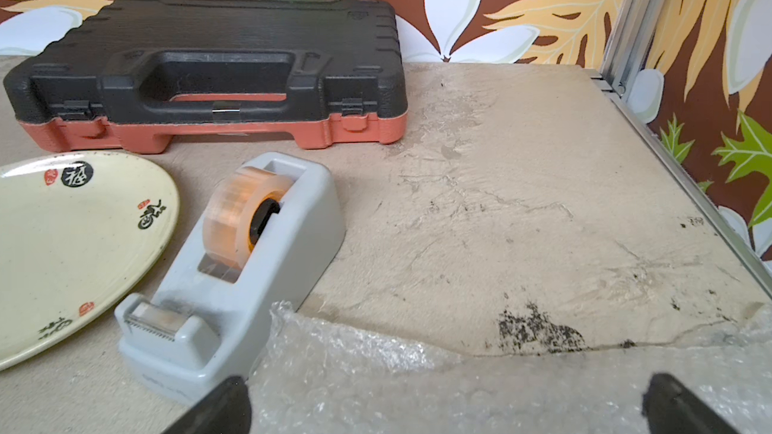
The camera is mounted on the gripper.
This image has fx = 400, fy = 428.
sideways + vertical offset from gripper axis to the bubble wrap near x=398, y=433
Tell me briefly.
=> Go 21 millimeters left and 88 millimeters down.
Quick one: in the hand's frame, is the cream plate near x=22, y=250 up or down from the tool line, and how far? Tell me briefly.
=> Move 53 millimeters down.
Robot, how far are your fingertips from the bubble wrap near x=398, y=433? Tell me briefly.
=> About 102 millimeters from the bubble wrap.
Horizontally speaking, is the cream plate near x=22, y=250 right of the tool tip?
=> no
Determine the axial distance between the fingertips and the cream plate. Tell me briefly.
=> Approximately 123 millimeters.
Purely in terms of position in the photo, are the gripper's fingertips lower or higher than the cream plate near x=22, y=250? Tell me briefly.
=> The gripper's fingertips are lower in the photo.
